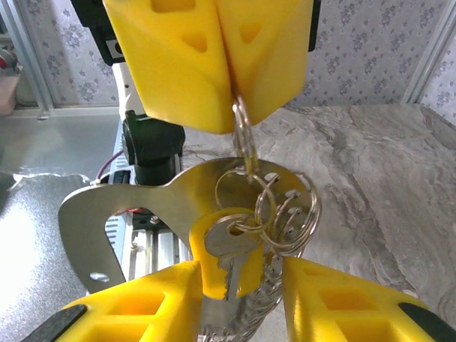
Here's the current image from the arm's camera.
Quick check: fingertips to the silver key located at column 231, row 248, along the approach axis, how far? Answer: 1.1 cm
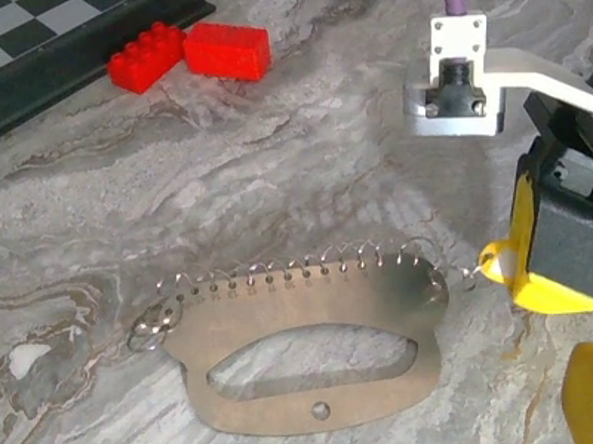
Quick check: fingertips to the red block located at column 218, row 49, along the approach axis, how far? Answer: 36.1 cm
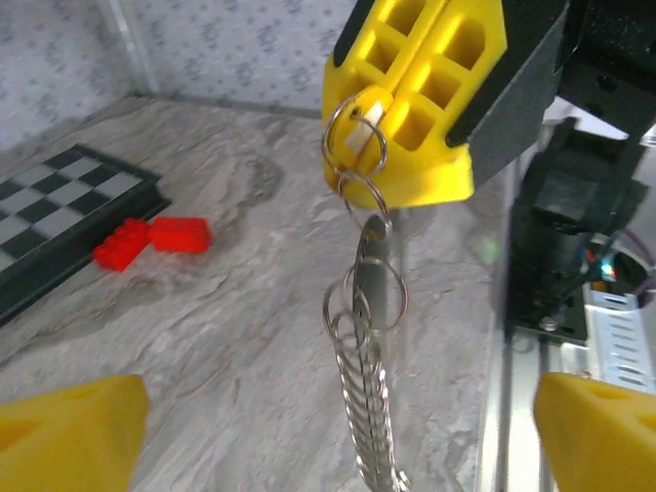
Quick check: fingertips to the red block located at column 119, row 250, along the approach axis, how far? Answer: 32.2 cm
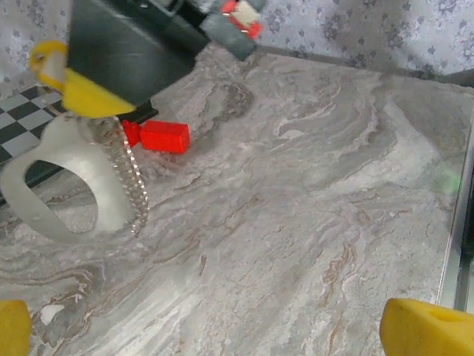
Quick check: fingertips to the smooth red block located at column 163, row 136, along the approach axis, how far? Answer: 37.6 cm
